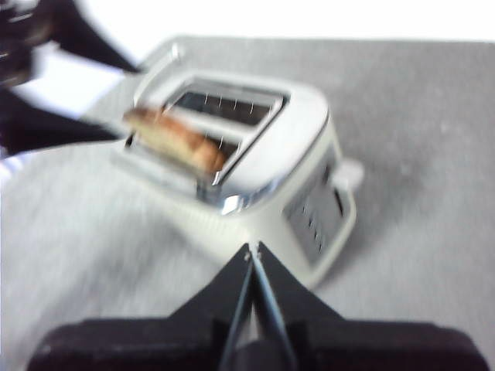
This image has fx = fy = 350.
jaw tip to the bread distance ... 22.5 centimetres
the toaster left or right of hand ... right
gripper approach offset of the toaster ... 15.2 centimetres
